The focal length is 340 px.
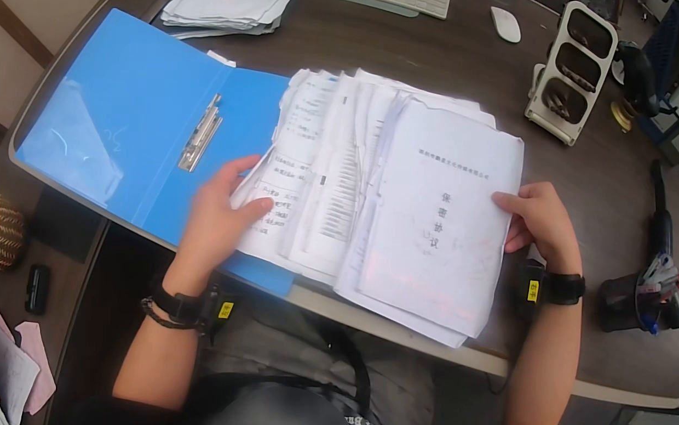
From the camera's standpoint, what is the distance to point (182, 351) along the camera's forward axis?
0.334 metres

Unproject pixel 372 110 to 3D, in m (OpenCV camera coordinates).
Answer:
(0.053, -0.147, 0.477)

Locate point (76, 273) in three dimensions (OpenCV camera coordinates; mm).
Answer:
(-518, 119, 515)

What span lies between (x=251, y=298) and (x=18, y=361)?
1.935 ft

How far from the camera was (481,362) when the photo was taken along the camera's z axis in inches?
15.62

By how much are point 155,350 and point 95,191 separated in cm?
26.4

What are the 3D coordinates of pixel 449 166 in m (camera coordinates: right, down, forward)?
(0.159, -0.065, 0.465)

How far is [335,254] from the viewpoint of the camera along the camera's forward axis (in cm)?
41.2

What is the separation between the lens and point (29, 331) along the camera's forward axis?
472 millimetres

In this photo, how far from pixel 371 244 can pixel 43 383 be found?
728 mm

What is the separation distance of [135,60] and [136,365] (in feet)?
1.573

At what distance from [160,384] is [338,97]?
0.453 m

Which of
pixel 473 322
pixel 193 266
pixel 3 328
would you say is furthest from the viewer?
pixel 3 328

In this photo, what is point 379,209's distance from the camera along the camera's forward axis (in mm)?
426

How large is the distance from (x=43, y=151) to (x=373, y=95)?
1.693ft

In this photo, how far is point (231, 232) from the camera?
1.163ft

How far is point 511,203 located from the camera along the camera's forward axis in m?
0.407

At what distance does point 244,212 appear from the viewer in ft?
1.226

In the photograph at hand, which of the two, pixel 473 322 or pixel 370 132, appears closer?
pixel 473 322

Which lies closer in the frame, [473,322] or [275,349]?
[473,322]

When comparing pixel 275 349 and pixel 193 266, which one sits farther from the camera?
pixel 275 349

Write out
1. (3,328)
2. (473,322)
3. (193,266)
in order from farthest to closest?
(3,328) > (473,322) > (193,266)

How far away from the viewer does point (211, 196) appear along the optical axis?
34.0cm
